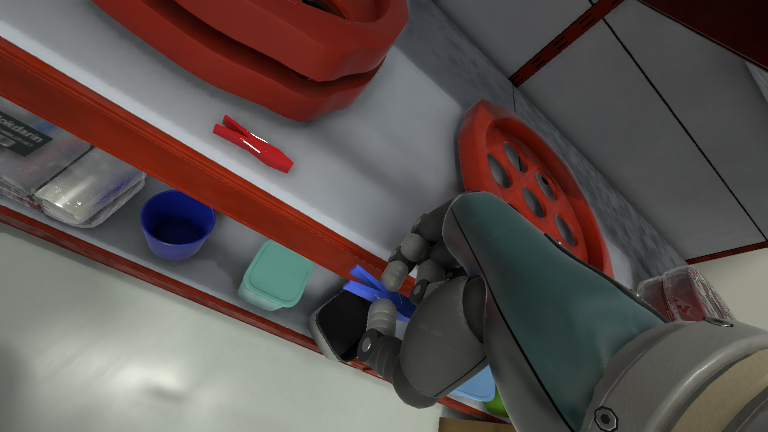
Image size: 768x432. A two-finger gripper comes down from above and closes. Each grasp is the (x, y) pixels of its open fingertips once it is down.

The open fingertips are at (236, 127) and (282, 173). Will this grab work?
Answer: No

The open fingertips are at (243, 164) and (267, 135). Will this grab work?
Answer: Yes

